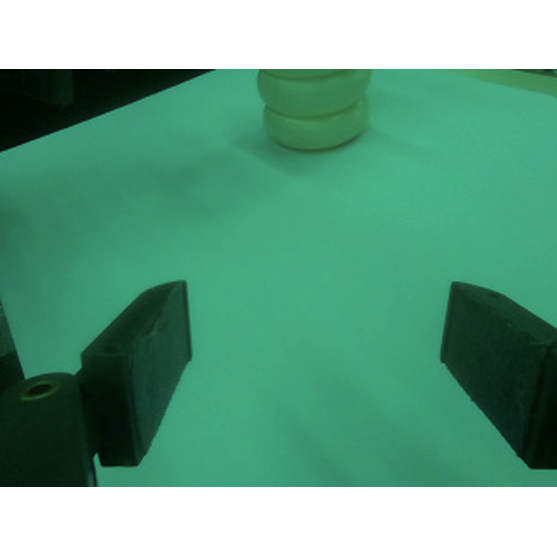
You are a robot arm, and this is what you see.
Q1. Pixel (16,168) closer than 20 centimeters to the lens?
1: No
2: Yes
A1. 1

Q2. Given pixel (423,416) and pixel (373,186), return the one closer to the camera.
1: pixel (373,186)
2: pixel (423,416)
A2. 2

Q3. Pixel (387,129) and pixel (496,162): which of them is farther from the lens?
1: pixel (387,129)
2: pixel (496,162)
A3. 1

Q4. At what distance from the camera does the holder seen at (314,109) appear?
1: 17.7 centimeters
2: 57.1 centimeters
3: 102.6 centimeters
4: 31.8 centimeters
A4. 4

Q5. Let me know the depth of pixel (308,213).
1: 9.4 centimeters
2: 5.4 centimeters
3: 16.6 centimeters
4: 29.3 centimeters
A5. 4

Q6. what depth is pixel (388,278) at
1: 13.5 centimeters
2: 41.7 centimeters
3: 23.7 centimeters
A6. 3

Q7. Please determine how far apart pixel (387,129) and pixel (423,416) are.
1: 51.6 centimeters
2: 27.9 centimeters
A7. 2

